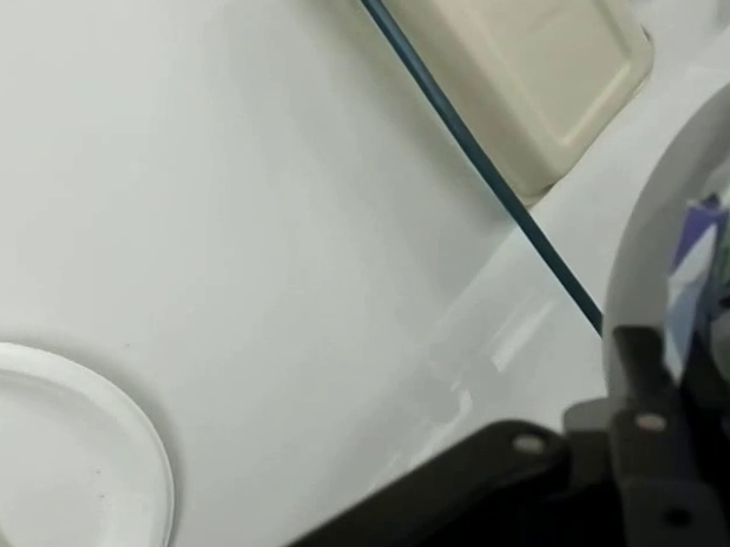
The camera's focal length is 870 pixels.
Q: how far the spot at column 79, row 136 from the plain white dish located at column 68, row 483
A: 0.196 meters
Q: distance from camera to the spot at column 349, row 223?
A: 0.545 meters
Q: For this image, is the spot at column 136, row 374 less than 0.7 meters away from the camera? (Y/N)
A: Y
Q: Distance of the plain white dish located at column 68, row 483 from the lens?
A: 0.513 meters
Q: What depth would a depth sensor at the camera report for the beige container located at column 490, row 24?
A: 0.465 meters
